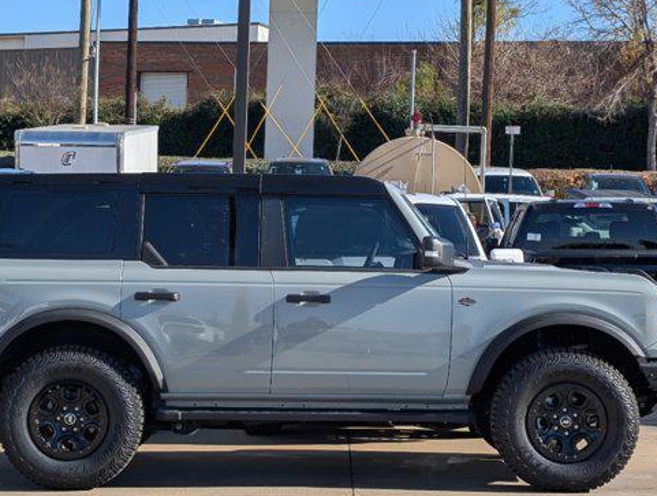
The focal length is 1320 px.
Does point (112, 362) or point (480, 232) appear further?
point (480, 232)

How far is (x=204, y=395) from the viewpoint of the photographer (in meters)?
8.44

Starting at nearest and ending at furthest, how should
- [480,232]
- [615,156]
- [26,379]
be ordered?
[26,379], [480,232], [615,156]

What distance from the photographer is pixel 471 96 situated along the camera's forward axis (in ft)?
162

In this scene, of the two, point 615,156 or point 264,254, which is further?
point 615,156

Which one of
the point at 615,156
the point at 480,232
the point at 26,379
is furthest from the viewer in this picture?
the point at 615,156

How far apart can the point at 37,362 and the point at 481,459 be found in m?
3.41

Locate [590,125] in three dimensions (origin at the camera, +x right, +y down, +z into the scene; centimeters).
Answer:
(913, -428, 4635)

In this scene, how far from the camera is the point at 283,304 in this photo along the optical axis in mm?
8371

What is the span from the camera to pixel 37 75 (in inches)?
2376

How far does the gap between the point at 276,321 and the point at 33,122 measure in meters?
43.9

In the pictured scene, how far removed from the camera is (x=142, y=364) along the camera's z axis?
27.6 ft

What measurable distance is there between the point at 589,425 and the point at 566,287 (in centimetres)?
90

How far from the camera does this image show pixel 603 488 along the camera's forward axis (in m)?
8.85

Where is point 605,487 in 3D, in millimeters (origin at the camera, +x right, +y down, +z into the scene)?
(1851, 1596, 8893)

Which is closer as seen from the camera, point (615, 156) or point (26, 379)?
point (26, 379)

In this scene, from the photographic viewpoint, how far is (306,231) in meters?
8.66

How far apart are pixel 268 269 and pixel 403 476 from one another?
6.10 ft

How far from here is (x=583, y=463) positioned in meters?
8.54

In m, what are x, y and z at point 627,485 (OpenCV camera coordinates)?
(2.01, 1.60, 8.96)

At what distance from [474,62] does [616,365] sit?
136 ft

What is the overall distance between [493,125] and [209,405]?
3941cm

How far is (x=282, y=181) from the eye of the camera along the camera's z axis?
8690 millimetres
